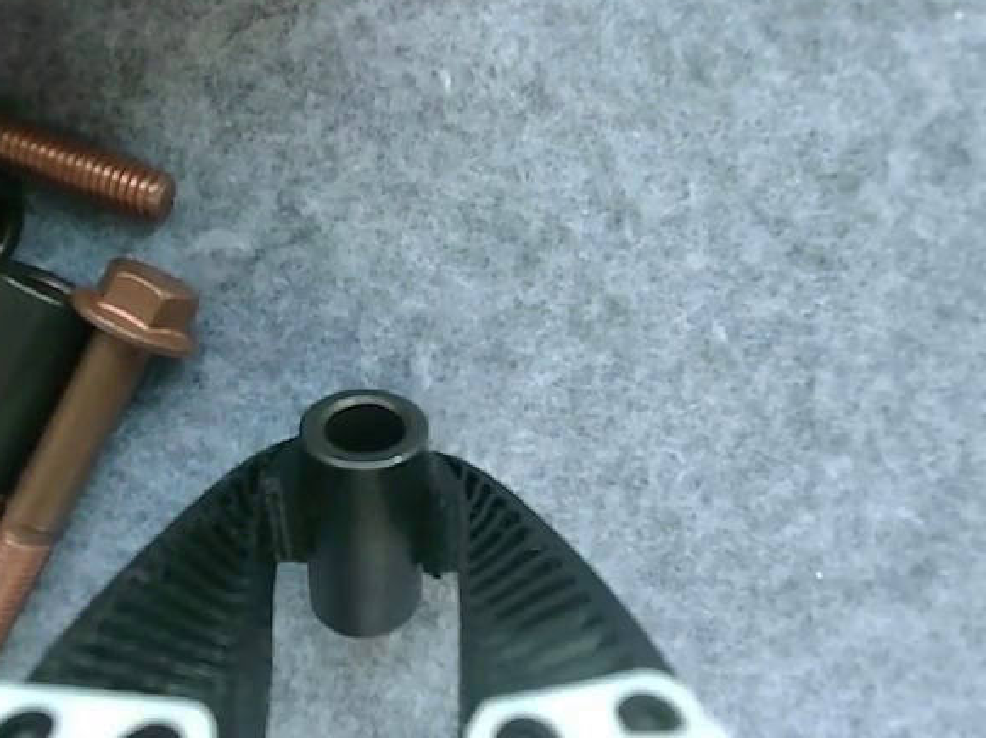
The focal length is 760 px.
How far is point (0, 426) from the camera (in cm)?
12.0
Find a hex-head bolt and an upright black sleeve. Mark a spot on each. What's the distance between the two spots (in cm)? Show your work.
Hex-head bolt: pixel (89, 416), depth ≈ 12.1 cm
Upright black sleeve: pixel (364, 519), depth ≈ 10.6 cm
Difference in the image plane ≈ 4.7 cm
Depth difference = 12.1 − 10.6 = 1.5 cm
Total distance = √(difference in the image plane² + depth difference²) = √(4.7² + 1.5²) = 4.9 cm
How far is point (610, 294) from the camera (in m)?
0.13
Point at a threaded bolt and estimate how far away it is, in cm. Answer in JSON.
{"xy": [70, 145], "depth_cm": 12.1}
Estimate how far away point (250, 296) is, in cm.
13.2
